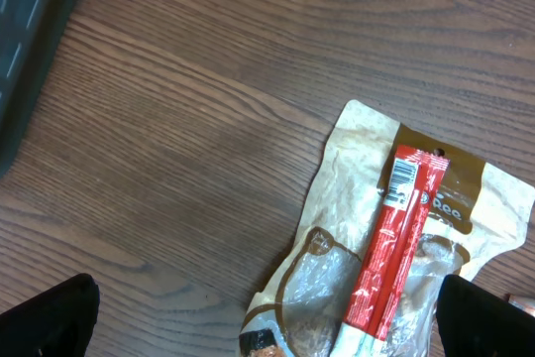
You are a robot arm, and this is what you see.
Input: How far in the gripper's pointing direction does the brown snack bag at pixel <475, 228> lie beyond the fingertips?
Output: 116 mm.
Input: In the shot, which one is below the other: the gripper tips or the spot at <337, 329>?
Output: The spot at <337, 329>.
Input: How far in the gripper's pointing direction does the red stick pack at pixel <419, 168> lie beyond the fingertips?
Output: 125 mm.
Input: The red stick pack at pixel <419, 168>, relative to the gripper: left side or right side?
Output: Right.
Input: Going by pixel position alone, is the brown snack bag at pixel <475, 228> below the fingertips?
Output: No.
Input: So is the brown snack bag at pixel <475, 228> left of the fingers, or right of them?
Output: Right.
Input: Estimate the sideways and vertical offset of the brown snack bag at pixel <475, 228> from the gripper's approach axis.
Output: Right by 149 mm, down by 57 mm.
